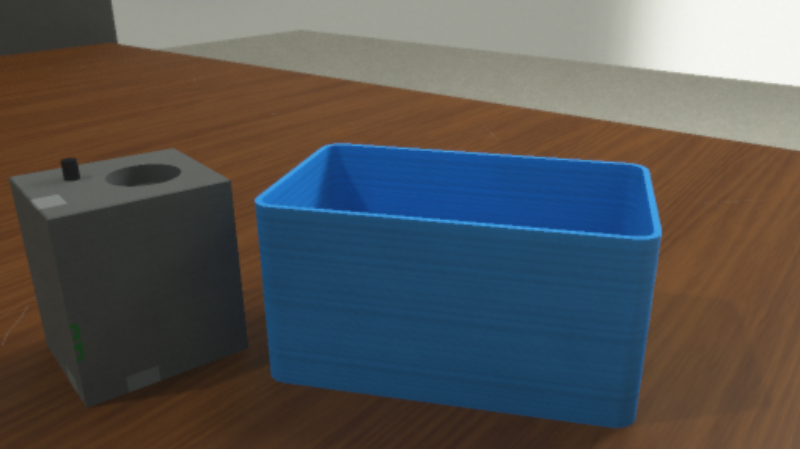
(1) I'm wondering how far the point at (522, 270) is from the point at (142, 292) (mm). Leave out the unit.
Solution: 134
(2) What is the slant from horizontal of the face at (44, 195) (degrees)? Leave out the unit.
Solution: 0
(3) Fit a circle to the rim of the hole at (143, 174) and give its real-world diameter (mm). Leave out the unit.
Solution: 27
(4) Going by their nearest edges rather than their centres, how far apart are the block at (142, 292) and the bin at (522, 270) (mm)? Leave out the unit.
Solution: 15
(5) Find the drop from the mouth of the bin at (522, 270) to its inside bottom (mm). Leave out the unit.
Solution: 68
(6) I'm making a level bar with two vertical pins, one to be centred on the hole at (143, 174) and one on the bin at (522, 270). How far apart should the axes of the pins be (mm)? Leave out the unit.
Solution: 119
